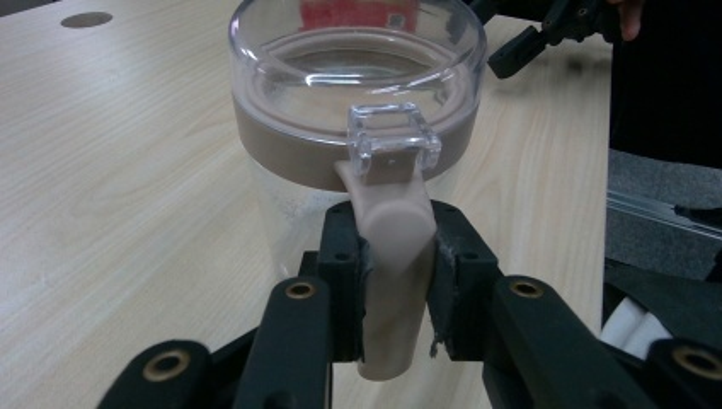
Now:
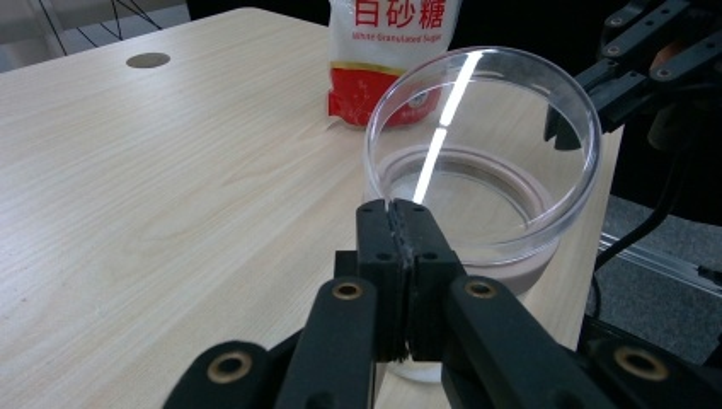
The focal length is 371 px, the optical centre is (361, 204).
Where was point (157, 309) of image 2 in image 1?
[118, 270]
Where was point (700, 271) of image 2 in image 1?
[677, 210]
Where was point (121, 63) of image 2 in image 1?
[55, 25]
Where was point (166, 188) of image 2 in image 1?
[119, 144]
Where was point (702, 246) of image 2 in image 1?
[676, 186]
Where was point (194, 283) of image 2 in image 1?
[162, 239]
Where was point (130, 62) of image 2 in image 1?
[65, 22]
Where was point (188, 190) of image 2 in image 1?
[145, 144]
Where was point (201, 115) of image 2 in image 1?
[154, 69]
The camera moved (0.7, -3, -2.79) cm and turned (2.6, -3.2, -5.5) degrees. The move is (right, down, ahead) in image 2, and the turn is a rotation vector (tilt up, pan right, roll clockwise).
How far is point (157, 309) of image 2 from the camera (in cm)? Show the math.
Same point in image 1: (118, 270)
Lens distortion: small
With the camera's turn undone = (118, 270) rotated by (-2.6, 3.2, 5.5) degrees = (139, 263)
Disparity in y = 263 - 309 = -46 px
Pixels from centre = 263 - 204 = 59 px
Depth = (focal length * move down - pixels from centre * move ahead) / disparity = (371 * (-3) - 59 * (-2.79)) / (-46) = (-1113 - (-164.61)) / (-46) = -948.39 / (-46) = 20.6 cm
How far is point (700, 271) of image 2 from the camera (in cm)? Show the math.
Same point in image 1: (677, 210)
Lens distortion: small
With the camera's turn undone = (677, 210) rotated by (-2.6, 3.2, 5.5) degrees = (713, 261)
Disparity in x = 713 - 700 = 13 px
Pixels from centre = 713 - 361 = 352 px
Depth = (focal length * move right - pixels from centre * move ahead) / disparity = (371 * 0.7 - 352 * (-2.79)) / 13 = (259.7 - (-982.08)) / 13 = 1241.78 / 13 = 95.5 cm
